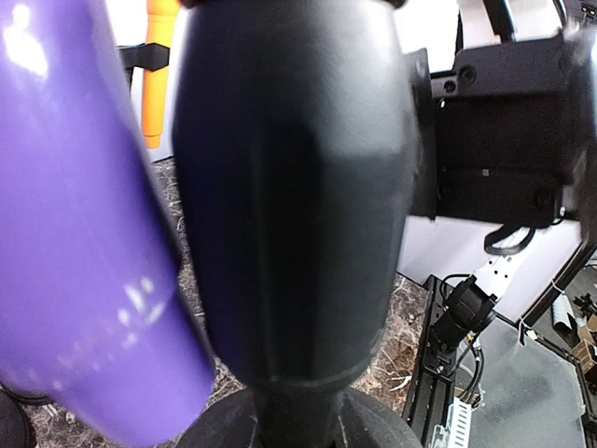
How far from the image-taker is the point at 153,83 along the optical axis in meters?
0.344

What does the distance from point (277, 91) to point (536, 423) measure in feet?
2.353

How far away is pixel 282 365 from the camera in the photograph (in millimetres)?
52

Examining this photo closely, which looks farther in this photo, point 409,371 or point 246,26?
point 409,371

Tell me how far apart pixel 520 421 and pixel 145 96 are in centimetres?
79.7

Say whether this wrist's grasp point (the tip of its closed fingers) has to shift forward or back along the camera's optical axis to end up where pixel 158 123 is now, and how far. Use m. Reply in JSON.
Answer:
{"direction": "forward", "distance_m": 0.291}

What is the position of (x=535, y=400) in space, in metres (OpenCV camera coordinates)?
(0.502, 0.359, 0.450)

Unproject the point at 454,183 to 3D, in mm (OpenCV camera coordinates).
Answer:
(65, -17, 116)

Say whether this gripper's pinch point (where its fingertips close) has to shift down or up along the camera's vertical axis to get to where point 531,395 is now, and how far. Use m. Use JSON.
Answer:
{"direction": "down", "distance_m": 0.295}

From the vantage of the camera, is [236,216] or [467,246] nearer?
[236,216]

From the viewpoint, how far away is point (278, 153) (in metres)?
0.038

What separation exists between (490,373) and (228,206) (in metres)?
0.663

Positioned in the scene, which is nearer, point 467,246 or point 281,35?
point 281,35

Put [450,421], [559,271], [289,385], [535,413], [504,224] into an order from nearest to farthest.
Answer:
1. [289,385]
2. [504,224]
3. [450,421]
4. [535,413]
5. [559,271]

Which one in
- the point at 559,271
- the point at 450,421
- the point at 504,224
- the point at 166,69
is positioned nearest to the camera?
the point at 504,224

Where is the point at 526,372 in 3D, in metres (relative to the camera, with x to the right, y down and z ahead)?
(0.518, 0.324, 0.517)

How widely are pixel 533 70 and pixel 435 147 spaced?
0.165ft

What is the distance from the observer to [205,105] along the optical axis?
39 mm

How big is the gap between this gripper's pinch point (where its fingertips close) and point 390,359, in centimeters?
43.7

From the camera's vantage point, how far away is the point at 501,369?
50.8cm

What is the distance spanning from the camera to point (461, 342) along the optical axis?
0.535m

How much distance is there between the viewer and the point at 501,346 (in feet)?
1.862

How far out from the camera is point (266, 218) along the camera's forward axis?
4.2 centimetres

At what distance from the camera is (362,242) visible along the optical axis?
43mm

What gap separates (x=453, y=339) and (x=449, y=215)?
0.479 meters

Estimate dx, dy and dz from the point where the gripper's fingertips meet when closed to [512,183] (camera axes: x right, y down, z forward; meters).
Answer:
(0.078, -0.069, 0.004)

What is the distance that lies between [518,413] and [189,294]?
625 millimetres
